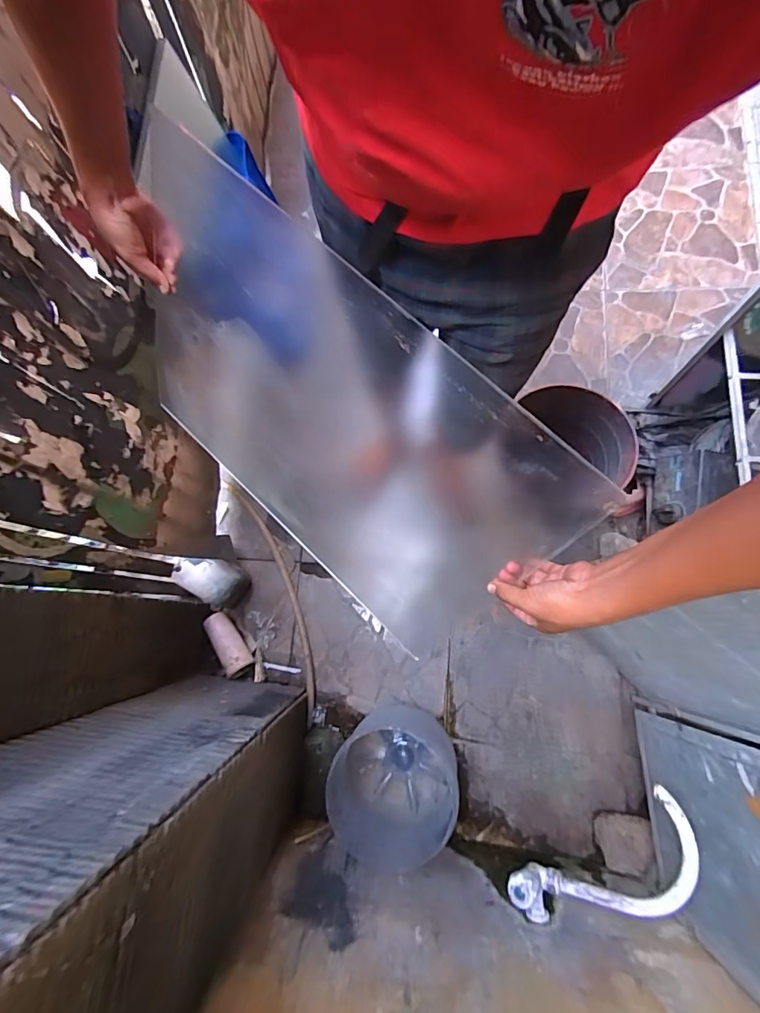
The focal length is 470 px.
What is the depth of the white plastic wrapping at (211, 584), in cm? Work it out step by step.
Opposite edges: (170, 579), (250, 579)
Real span ≈ 20.7 cm
Apparent span = 250 − 170 = 80 px
Depth = focal length × real span ÷ apparent span = 470 × 20.7 ÷ 80 = 121.6 cm
